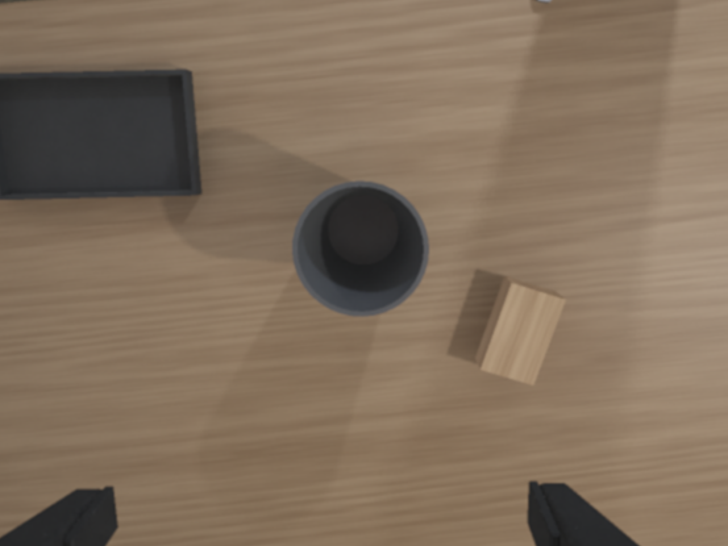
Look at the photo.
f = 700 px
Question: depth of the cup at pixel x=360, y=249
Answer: 48.8 centimeters.

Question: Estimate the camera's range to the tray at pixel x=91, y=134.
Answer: 47.8 centimeters.

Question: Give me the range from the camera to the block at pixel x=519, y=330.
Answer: 47.4 centimeters.

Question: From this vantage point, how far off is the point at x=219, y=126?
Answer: 47.8 centimeters.

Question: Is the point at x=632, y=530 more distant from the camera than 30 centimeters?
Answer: Yes.

